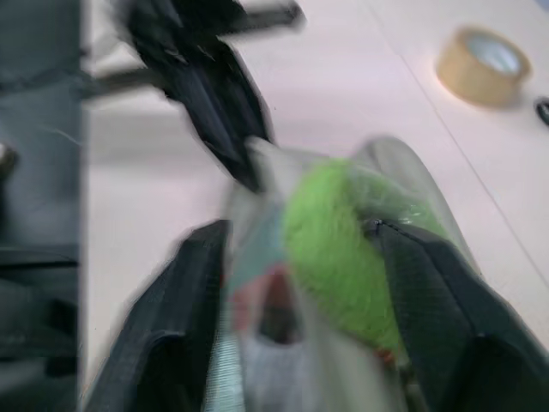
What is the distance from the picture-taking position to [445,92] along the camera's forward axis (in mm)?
465

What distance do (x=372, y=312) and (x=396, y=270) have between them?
0.053 ft

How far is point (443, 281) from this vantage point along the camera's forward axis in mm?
67

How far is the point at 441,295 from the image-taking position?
6.7 cm

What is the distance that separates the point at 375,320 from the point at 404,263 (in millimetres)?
22

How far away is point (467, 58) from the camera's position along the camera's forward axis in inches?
17.36

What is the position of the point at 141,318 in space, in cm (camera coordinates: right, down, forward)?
(-2.4, 2.1, 6.3)

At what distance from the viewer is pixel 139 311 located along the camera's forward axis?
0.065 meters

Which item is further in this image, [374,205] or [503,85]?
[503,85]

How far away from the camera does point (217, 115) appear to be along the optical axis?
0.152 metres

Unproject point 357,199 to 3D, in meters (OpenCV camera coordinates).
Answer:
(0.028, -0.002, 0.107)

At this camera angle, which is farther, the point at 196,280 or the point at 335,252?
the point at 335,252

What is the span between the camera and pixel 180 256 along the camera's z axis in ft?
0.251

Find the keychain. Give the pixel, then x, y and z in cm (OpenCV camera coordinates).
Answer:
(334,249), at (1.9, 1.2, 9.8)

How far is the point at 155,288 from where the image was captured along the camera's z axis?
0.224ft

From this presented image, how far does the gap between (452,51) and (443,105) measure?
0.084m

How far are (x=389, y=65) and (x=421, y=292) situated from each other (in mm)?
492
